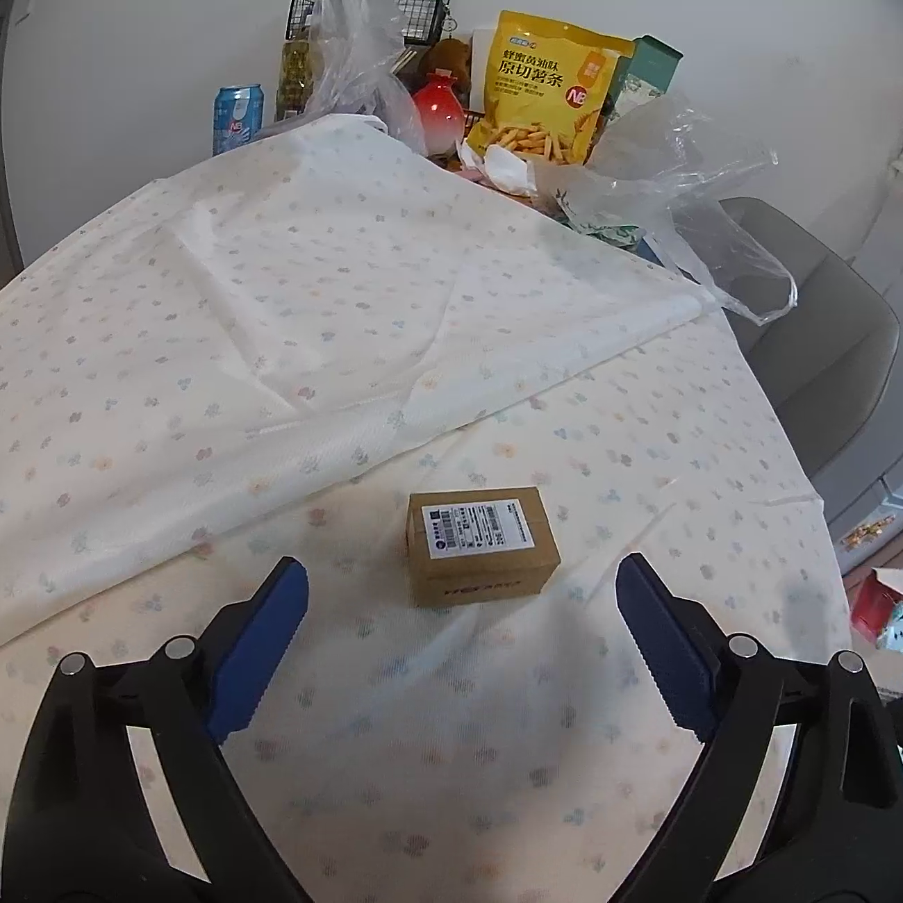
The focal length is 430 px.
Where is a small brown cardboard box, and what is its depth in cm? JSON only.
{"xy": [485, 544], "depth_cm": 13.0}
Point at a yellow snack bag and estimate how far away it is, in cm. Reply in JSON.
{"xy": [558, 114], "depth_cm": 47.5}
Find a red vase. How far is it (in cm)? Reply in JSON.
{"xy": [442, 114], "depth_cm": 46.7}
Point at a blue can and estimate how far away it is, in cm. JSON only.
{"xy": [237, 126], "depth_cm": 36.0}
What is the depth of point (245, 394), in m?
0.177
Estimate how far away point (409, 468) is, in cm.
17.7
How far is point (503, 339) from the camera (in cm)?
23.5
